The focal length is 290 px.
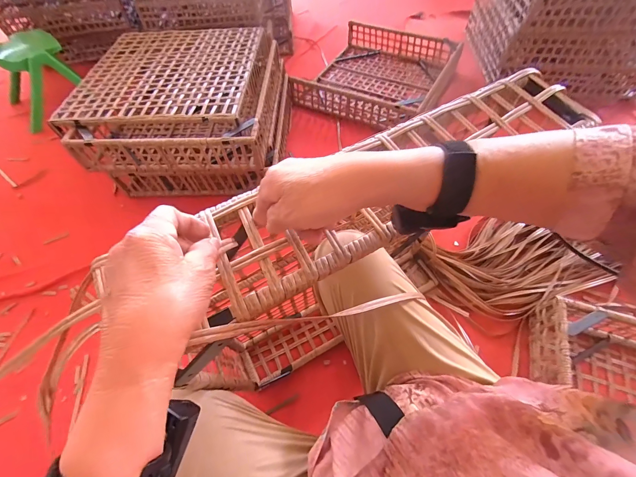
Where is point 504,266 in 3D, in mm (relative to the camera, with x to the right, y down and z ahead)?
(640, 96, 1010)

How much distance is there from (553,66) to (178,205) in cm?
177.2

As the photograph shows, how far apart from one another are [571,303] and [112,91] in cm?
159.7

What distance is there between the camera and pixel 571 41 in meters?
1.236

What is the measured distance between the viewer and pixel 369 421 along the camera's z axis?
0.355 metres

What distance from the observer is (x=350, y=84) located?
62.28 inches

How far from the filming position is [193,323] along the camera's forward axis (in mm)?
200

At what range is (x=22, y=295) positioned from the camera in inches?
38.74

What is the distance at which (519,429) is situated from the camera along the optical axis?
210mm

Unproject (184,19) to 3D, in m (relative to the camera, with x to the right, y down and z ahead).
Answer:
(-0.729, -1.195, 1.603)

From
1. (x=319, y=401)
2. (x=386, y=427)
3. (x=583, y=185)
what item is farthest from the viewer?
(x=319, y=401)

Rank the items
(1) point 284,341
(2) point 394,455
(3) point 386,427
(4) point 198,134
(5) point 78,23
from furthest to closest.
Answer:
(5) point 78,23
(4) point 198,134
(1) point 284,341
(3) point 386,427
(2) point 394,455

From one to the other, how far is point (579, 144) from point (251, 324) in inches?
11.65

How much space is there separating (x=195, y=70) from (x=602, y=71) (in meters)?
1.936

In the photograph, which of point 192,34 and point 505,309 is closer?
point 505,309

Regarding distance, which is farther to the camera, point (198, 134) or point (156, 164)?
point (198, 134)

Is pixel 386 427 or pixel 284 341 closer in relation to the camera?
pixel 386 427

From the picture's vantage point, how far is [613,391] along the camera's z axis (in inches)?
31.89

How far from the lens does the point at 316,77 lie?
159.9 cm

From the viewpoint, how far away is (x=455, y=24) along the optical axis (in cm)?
184.4

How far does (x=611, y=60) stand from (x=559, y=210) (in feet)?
6.303

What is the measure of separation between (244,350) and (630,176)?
850 mm

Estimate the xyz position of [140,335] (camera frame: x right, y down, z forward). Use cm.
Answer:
(-10.9, 5.9, 18.0)
